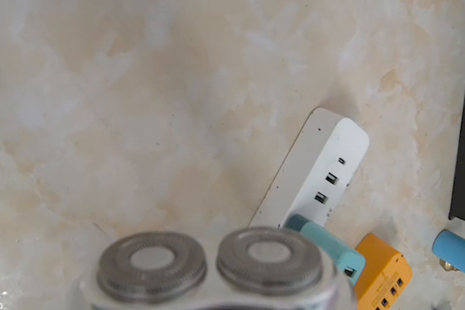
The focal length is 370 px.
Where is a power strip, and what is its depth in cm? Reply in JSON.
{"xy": [330, 145], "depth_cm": 23.7}
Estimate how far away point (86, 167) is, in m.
0.19
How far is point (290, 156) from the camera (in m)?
0.25
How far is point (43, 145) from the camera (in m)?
0.18
